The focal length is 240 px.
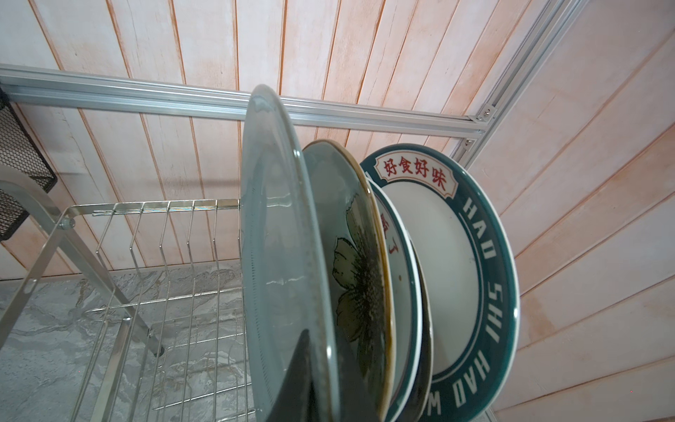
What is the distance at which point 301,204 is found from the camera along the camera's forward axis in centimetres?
8.1

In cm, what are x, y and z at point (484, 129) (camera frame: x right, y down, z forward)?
(33.4, -14.8, 48.1)

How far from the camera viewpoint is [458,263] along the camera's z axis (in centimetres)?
15.7

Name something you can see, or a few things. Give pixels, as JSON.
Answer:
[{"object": "broad dark teal lettered band", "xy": [493, 281]}, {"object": "grey-blue round plate", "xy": [278, 237]}, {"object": "dark flower", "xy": [358, 273]}]

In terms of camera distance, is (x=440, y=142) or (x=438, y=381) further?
(x=440, y=142)

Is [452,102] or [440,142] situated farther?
[440,142]

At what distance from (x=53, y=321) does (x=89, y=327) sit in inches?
2.44

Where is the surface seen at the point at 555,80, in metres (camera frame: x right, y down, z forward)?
(0.397, -0.200, 0.398)

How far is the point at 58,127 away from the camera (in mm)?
346

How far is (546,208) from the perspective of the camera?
41.9cm

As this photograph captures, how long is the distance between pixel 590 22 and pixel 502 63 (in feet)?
0.35

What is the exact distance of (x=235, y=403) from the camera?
405mm

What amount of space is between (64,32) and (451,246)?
476mm

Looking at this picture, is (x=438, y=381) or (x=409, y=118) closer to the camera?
(x=438, y=381)

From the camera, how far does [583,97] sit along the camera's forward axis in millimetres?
369

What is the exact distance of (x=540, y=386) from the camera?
0.44 metres

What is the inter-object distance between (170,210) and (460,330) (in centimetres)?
28.2

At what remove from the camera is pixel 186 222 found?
0.51 meters
